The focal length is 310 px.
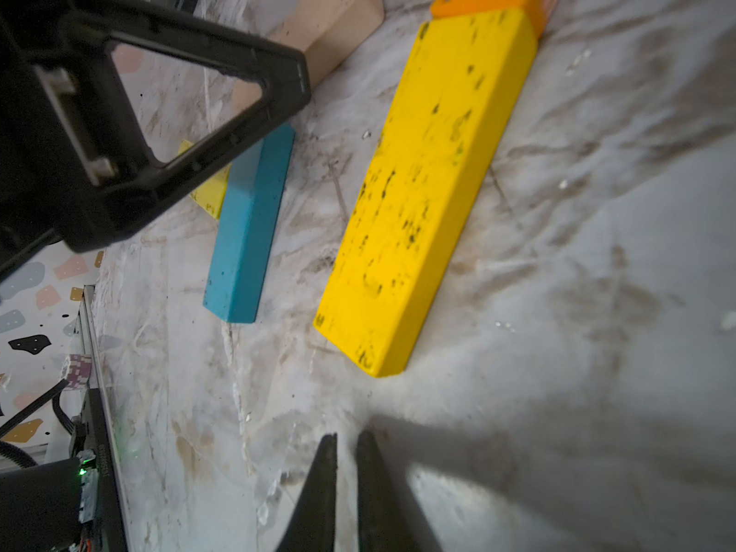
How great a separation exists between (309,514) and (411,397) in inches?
1.54

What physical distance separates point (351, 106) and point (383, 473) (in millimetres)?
119

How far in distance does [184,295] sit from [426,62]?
0.198 metres

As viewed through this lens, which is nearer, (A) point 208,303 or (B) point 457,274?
(B) point 457,274

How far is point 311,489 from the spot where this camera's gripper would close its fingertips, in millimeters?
26

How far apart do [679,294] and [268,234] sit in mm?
135

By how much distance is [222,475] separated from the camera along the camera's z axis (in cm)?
14.8

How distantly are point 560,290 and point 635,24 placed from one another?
56 millimetres

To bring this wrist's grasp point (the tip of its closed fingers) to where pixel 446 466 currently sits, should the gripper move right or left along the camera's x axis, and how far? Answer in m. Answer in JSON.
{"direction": "right", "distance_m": 0.026}

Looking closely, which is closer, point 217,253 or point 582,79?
point 582,79

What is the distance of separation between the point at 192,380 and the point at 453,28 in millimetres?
202

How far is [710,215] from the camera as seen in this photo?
60 millimetres

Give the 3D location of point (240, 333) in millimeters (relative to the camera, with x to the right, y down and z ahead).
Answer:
(-65, 27, 154)

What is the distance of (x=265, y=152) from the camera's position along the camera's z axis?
0.448 feet

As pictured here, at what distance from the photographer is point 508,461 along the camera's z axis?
74 millimetres

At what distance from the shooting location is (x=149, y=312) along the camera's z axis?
0.809ft

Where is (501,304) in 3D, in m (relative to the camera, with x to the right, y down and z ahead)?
(0.033, 0.007, 0.080)

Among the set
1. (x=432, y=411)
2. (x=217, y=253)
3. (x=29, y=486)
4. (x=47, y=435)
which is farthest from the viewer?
(x=47, y=435)

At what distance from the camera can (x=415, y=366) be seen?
0.302 ft

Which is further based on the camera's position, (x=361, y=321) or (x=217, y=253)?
(x=217, y=253)

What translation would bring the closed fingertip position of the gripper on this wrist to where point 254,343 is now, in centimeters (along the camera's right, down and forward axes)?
(-4.9, -2.0, 5.0)

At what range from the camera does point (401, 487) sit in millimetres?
90

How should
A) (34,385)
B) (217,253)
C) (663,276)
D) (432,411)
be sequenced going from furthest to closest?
(34,385)
(217,253)
(432,411)
(663,276)

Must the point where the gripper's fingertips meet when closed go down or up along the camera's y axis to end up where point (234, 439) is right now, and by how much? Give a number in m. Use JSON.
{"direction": "down", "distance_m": 0.023}

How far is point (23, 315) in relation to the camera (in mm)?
427

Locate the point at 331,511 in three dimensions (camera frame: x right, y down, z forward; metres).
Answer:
(-0.008, 0.048, 0.068)

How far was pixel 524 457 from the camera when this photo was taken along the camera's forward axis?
7.3 centimetres
